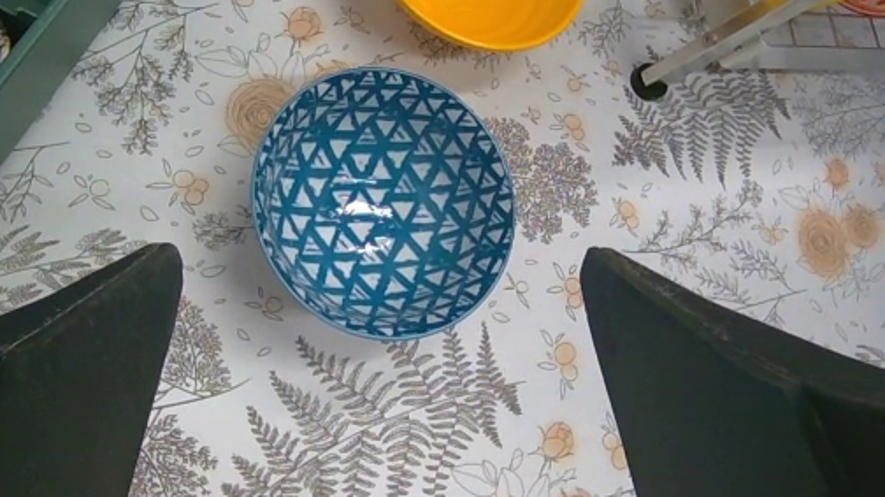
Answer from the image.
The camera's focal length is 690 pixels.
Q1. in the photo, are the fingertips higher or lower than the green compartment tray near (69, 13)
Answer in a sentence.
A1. In the photo, the fingertips appear lower than the green compartment tray near (69, 13).

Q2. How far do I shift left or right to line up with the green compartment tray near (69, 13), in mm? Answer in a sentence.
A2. To line the gripper up with the green compartment tray near (69, 13), it needs to move 118 millimetres to the left.

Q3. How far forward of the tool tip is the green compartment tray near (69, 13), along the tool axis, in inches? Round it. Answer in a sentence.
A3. Ignoring sideways offset, the green compartment tray near (69, 13) is ahead of the fingertips along the gripper's pointing direction by 5 inches.

